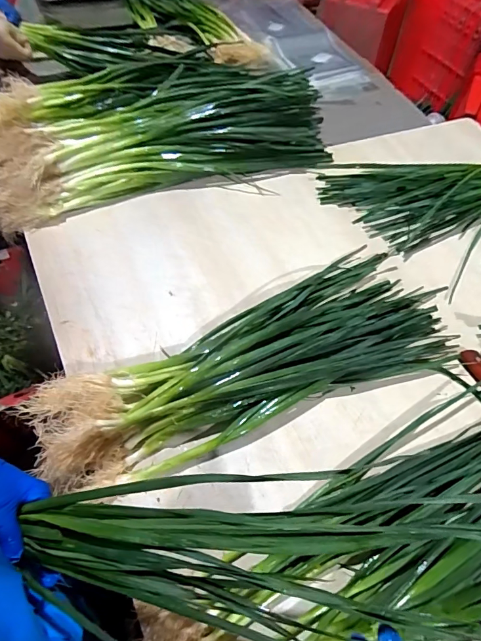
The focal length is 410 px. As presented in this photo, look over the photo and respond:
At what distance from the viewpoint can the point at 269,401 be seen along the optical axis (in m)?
0.595

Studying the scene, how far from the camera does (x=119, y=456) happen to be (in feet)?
1.809

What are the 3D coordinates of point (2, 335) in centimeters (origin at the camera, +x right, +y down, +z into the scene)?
(-83.3, 6.3, 143.2)

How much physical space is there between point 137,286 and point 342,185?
1.666 ft

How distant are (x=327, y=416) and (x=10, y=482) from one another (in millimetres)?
432

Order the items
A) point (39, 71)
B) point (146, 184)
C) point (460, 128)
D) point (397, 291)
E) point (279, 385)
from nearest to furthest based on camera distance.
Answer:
point (279, 385)
point (397, 291)
point (146, 184)
point (460, 128)
point (39, 71)

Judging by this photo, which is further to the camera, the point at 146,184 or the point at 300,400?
the point at 146,184

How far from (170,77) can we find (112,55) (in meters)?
0.288

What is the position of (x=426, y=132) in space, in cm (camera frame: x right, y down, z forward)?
(48.6, -48.2, 113.8)

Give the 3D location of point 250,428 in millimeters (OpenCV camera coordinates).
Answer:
(16, 163, 584)

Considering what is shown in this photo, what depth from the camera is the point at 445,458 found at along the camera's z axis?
0.572m

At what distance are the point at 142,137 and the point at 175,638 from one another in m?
0.902

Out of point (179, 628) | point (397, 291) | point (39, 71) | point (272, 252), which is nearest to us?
point (179, 628)

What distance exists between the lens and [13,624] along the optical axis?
0.262 m

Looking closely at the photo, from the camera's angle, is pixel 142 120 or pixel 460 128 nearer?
pixel 142 120

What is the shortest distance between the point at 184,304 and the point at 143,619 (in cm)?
49.0

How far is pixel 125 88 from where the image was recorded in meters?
1.038

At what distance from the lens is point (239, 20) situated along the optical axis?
63.95 inches

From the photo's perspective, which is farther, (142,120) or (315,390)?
(142,120)

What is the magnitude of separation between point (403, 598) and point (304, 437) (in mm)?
237

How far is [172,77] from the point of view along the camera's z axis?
105.3 centimetres

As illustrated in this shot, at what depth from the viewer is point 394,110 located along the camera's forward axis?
1.238 meters

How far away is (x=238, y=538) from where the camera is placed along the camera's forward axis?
30.5cm
